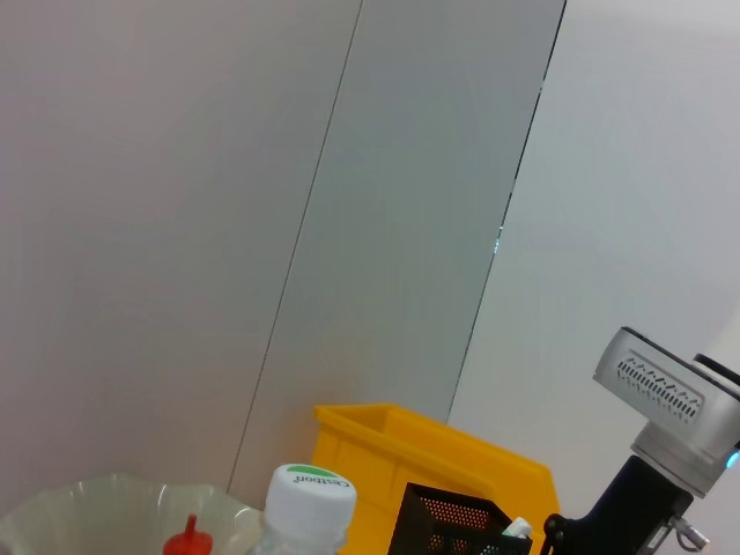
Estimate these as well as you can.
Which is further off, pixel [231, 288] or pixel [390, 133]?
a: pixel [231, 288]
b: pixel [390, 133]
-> b
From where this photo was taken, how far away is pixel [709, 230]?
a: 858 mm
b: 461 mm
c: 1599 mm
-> a
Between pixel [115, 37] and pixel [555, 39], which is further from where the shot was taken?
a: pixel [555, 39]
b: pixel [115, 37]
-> a
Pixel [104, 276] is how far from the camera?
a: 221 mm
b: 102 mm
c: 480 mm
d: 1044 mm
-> c
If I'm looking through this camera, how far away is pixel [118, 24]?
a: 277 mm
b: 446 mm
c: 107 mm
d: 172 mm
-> b
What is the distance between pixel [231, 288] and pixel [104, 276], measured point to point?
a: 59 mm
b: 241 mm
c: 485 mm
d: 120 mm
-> d
